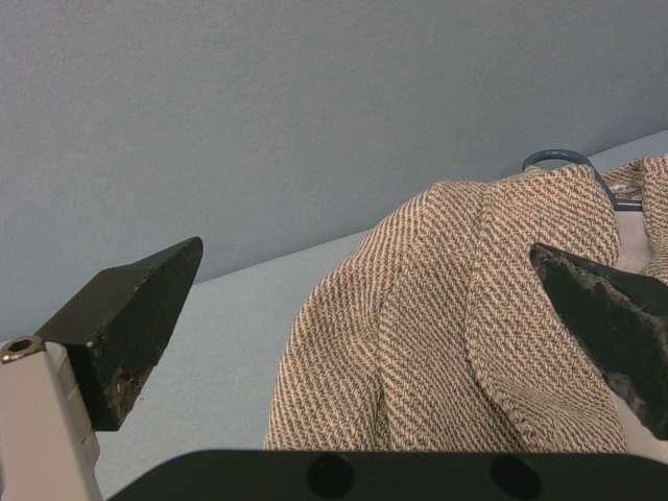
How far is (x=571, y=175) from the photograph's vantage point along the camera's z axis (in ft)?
0.640

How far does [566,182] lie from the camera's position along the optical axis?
19.5 cm

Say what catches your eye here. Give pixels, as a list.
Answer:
- knit [449, 313]
